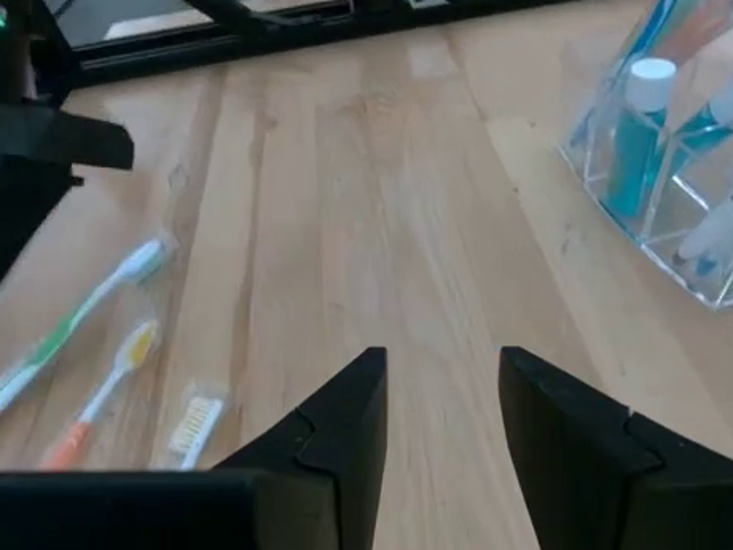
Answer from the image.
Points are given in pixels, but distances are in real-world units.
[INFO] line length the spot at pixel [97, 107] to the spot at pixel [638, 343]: 550 millimeters
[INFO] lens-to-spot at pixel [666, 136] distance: 269 millimeters
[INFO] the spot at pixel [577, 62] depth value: 471 millimeters
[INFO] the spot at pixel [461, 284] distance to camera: 313 millimeters
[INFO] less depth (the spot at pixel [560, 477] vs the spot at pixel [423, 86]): The spot at pixel [560, 477]
